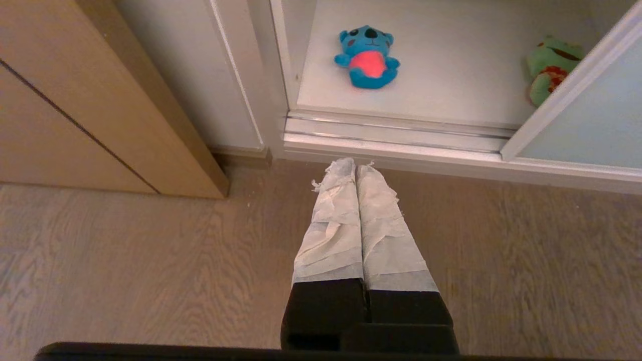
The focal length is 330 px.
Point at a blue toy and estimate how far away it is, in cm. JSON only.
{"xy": [366, 43], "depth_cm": 77.1}
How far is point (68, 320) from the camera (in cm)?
67.1
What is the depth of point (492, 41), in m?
0.85
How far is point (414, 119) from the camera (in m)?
0.75
